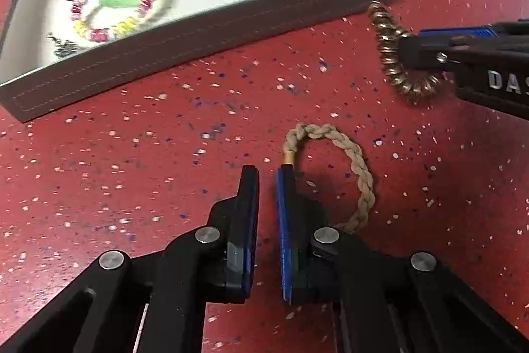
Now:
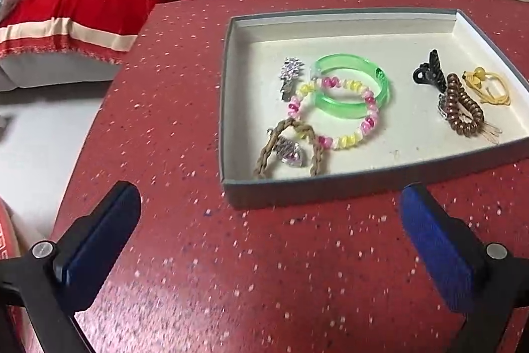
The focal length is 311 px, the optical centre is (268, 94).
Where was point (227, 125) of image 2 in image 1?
[10, 42]
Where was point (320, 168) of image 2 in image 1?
hidden
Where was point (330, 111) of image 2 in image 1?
[112, 4]
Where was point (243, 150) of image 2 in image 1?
[32, 64]
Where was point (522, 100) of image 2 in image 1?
out of view
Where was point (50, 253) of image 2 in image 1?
on the gripper
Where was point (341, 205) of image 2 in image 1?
[117, 92]
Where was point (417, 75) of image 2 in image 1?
out of view
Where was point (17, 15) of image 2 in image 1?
out of view
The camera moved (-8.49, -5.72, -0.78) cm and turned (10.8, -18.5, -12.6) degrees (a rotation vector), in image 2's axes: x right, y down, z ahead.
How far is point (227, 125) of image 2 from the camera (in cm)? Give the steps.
Same point in image 1: (10, 42)
Lens distortion: too large to triangulate
Depth by eye ≈ 22.8 cm
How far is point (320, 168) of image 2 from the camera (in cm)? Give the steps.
Same point in image 1: hidden, so can't triangulate
Depth by eye ≈ 22.2 cm
